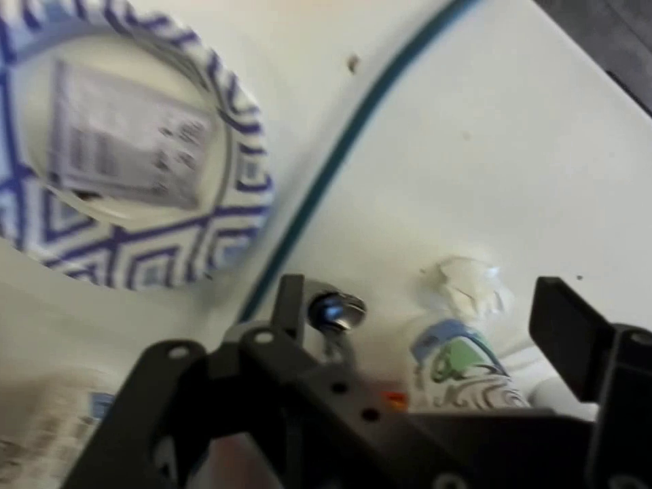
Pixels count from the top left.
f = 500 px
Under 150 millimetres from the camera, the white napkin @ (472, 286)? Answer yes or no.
no
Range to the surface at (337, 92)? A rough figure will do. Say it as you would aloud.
two hundred sixty-eight millimetres
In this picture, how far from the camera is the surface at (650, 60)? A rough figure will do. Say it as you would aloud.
one thousand forty-four millimetres
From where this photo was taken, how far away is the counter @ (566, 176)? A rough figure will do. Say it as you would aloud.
three hundred seven millimetres
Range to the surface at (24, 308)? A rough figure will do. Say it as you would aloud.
three hundred thirty-two millimetres
